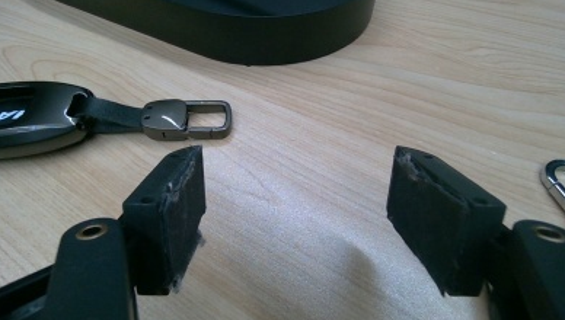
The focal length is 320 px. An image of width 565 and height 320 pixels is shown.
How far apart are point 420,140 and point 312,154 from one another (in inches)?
2.06

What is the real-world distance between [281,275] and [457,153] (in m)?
0.098

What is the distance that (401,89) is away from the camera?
174 millimetres

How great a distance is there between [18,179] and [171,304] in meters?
0.093

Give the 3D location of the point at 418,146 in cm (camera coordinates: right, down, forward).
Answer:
(6.3, -0.6, 14.9)

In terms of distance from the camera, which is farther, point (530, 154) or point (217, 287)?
point (530, 154)

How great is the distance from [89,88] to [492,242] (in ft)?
0.630

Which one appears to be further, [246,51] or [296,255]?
[246,51]

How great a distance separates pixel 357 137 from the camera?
0.152 meters

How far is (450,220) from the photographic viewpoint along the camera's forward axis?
0.233 ft

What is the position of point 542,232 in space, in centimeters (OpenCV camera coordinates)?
(5.2, 1.4, 6.5)

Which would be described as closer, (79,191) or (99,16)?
(79,191)

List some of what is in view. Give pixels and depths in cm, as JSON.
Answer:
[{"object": "fob", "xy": [13, 120], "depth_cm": 13.8}]

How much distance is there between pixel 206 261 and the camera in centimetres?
11.5

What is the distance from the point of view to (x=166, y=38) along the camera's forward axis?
19.4 cm

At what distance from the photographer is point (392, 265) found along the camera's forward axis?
0.379 feet

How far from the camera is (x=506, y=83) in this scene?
0.178 m

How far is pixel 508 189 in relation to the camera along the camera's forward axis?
13.6cm
